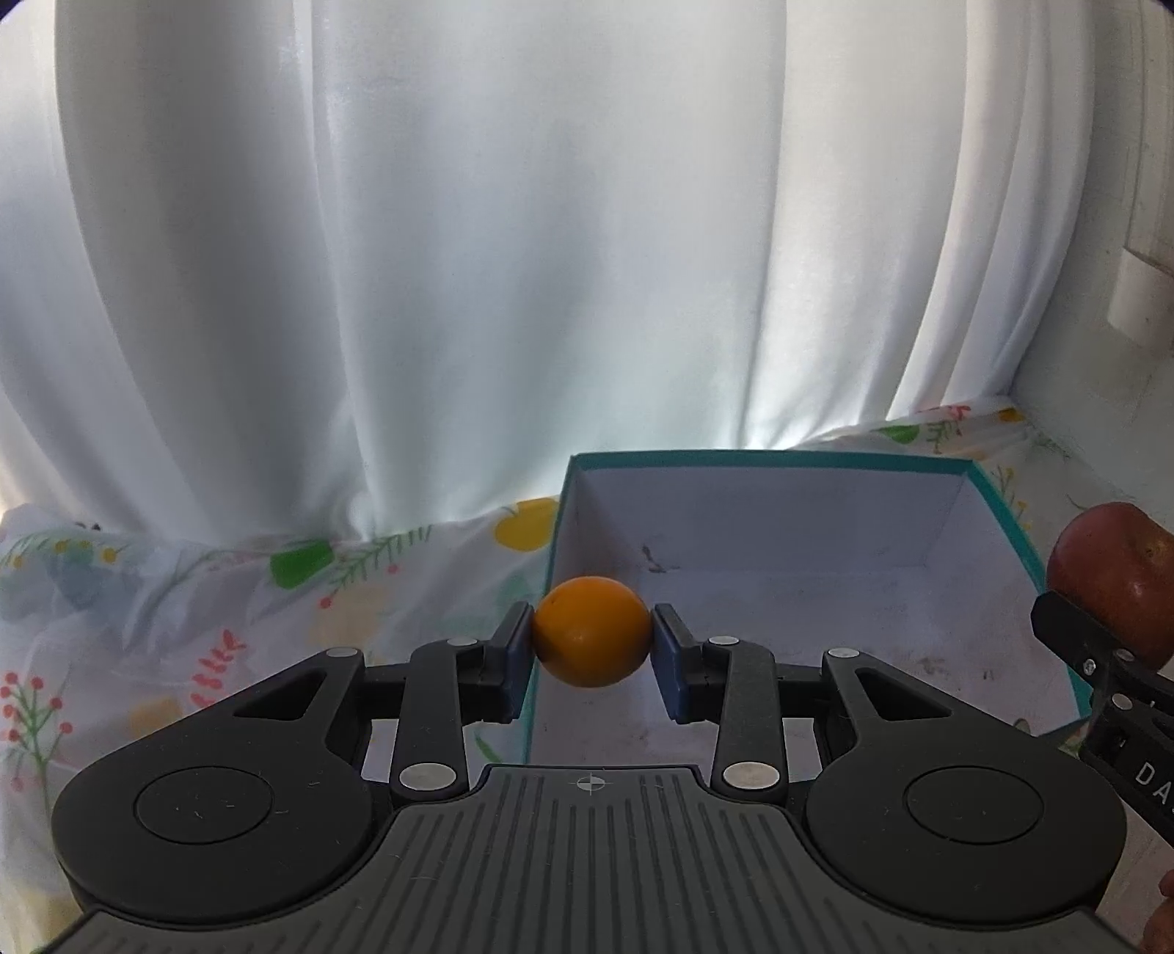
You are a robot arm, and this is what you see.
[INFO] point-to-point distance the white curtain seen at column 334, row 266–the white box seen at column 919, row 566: 46.4 cm
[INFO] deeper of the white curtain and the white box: the white box
